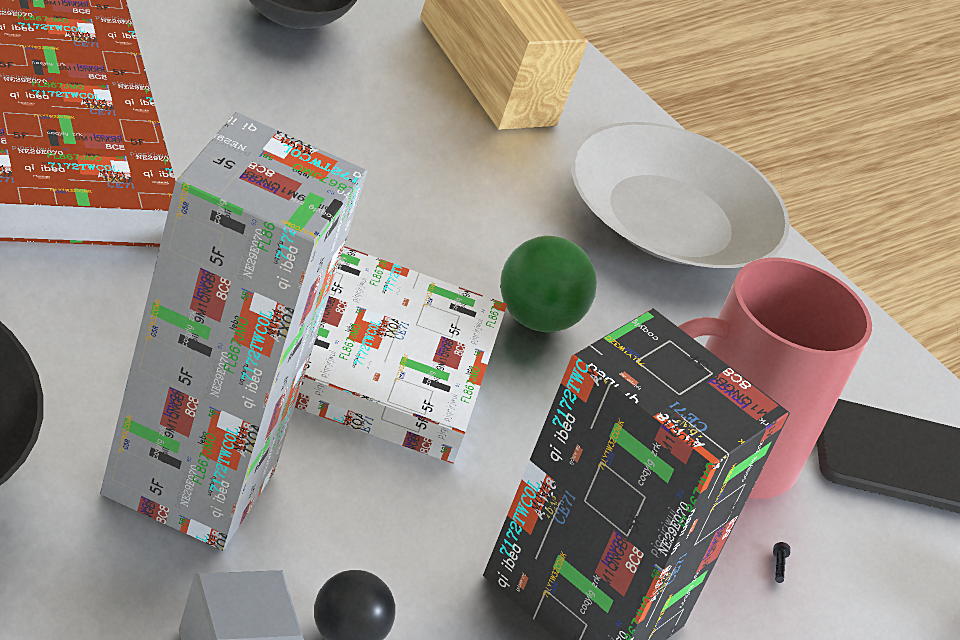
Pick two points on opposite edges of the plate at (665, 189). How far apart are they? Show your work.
Actual size: about 14.6 cm
Edge pixels: (574, 149), (783, 242)
Apparent size = sqrt((783 - 574)^2 + (242 - 149)^2) = 229 px
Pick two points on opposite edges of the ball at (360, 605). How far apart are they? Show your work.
Actual size: about 3.9 cm
Edge pixels: (314, 605), (394, 605)
Apparent size = 394 - 314 = 80 px
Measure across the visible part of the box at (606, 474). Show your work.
Actual size: about 10.9 cm
Edge pixels: (537, 440), (728, 535)
Apparent size = sqrt((728 - 537)^2 + (535 - 440)^2) = 213 px
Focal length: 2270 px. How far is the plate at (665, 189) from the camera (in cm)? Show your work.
Distance = focal length * actual size / apparent size = 2270 * 14.6 / 229 = 144.7 cm
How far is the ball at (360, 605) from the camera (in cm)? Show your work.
Distance = focal length * actual size / apparent size = 2270 * 3.9 / 80 = 110.7 cm
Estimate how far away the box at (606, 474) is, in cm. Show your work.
Distance = focal length * actual size / apparent size = 2270 * 10.9 / 213 = 116.2 cm
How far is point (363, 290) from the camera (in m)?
1.29
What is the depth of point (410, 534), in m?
1.18
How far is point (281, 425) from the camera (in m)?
1.14
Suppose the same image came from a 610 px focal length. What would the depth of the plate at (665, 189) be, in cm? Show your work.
Distance = focal length * actual size / apparent size = 610 * 14.6 / 229 = 38.9 cm
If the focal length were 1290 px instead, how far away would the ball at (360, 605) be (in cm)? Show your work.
Distance = focal length * actual size / apparent size = 1290 * 3.9 / 80 = 62.9 cm
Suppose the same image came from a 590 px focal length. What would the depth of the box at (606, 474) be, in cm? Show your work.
Distance = focal length * actual size / apparent size = 590 * 10.9 / 213 = 30.2 cm
